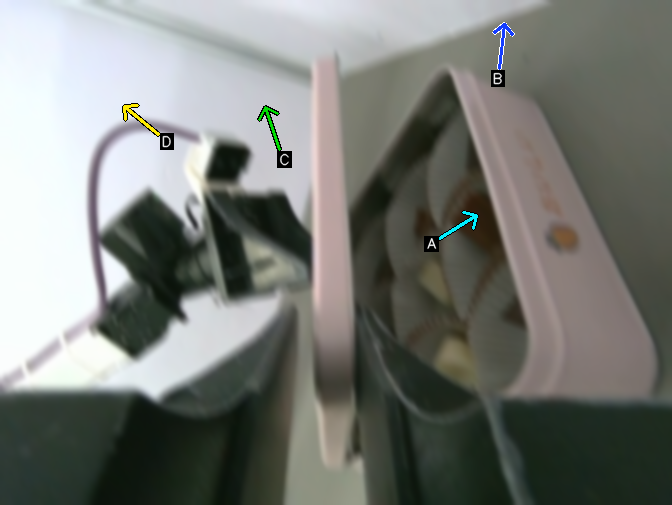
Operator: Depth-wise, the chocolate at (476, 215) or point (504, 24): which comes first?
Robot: I'd say the chocolate at (476, 215).
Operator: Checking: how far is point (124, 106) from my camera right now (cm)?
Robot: It's 69.8 centimeters away.
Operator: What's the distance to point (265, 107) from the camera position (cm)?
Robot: 74.5 centimeters.
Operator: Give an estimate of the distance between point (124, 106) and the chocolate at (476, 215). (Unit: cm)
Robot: It comes to 68.5 centimeters.
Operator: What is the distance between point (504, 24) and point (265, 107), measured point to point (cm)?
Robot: It's about 53.7 centimeters.
